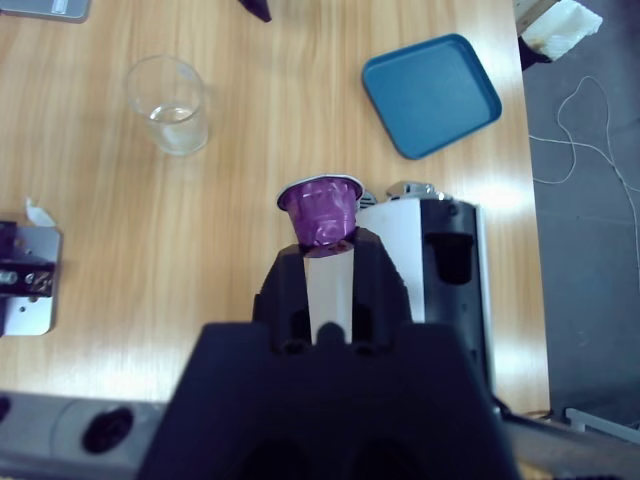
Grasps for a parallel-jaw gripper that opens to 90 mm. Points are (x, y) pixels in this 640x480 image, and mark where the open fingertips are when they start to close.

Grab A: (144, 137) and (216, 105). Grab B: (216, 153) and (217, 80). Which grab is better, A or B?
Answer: A

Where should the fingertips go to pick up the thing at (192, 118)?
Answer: [[142, 141], [220, 115]]

